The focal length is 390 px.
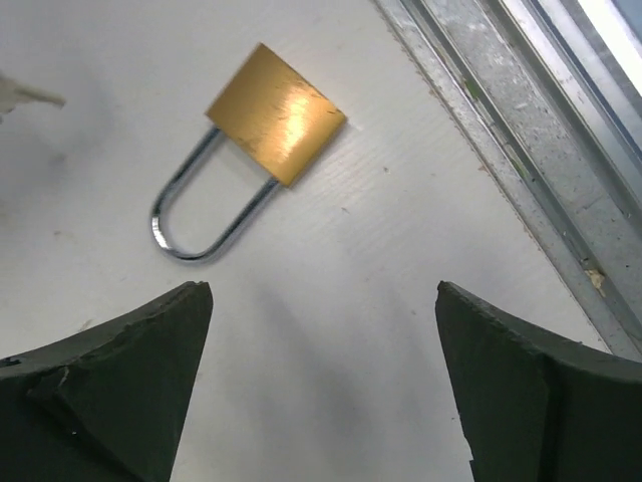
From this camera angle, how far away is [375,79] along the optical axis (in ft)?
0.647

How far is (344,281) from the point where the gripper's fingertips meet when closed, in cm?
5.7

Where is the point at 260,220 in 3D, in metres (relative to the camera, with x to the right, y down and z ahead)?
(-0.032, -0.013, 0.209)

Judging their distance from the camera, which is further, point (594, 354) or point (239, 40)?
point (239, 40)

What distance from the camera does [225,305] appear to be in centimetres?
21.4

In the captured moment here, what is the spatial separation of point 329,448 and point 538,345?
160 millimetres

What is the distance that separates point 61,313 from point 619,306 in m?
0.301

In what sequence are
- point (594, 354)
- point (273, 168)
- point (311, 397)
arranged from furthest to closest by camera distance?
point (311, 397)
point (273, 168)
point (594, 354)

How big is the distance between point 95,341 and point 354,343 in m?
0.141

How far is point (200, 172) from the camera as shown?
8.31 inches

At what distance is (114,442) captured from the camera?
0.269ft

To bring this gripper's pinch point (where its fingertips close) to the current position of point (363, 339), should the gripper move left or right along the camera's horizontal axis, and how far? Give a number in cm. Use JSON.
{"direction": "right", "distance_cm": 2.2}

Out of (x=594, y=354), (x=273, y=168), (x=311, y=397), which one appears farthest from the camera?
(x=311, y=397)

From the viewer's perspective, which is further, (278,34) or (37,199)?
(37,199)

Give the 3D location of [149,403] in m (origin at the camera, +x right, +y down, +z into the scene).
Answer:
(-0.043, 0.040, 0.098)

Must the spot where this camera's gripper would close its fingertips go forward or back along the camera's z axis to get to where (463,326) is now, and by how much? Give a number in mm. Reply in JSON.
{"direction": "back", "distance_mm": 34}

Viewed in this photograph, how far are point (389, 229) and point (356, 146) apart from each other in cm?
4.6

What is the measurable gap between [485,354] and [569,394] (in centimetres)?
3.5

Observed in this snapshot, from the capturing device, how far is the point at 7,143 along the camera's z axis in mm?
224

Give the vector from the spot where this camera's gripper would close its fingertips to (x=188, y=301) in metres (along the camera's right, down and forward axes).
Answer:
(-0.042, 0.000, -0.026)

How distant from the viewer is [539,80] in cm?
19.1

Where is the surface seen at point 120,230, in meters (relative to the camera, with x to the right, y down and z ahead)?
(-0.112, -0.008, 0.219)

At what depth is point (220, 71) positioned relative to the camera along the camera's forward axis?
8.13 inches

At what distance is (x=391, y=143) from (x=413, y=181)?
0.022 metres

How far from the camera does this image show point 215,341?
0.216 meters

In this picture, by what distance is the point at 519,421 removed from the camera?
82 millimetres

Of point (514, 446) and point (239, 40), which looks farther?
point (239, 40)
